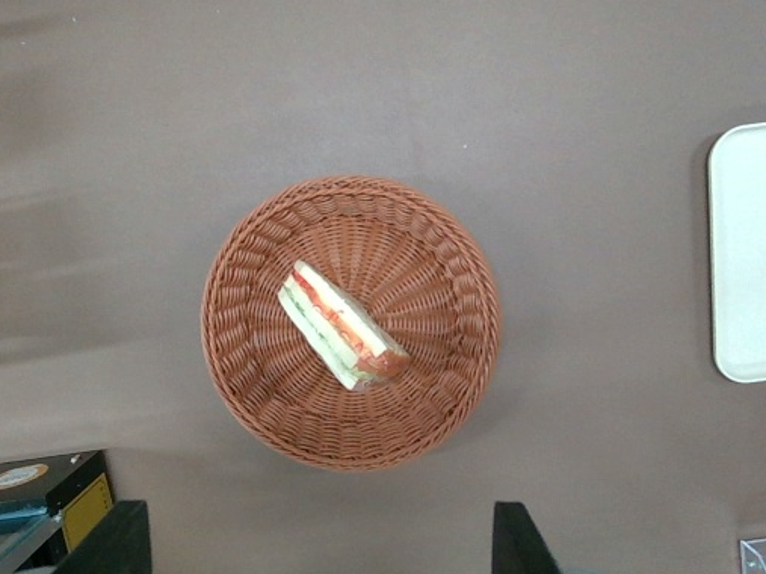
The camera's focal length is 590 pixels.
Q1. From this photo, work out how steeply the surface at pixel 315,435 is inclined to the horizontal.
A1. about 52°

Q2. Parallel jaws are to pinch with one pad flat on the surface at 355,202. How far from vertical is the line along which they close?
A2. about 62°

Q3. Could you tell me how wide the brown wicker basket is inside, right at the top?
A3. about 27.5 centimeters

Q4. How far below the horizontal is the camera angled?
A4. about 84°

